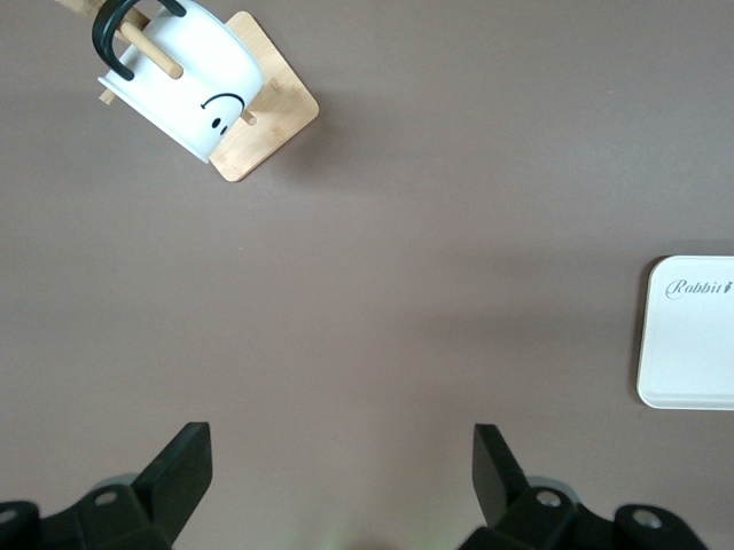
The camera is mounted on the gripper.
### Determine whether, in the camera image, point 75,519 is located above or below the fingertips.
Below.

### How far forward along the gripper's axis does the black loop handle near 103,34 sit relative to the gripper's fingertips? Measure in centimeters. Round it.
13 cm.

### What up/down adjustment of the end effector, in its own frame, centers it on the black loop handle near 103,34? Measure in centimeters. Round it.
Up by 21 cm.

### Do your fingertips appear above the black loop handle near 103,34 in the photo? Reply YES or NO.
NO.

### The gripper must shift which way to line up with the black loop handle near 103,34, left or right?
Left.

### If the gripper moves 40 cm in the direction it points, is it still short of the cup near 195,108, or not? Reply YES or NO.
NO.

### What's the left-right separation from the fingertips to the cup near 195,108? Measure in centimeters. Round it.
Left by 12 cm.

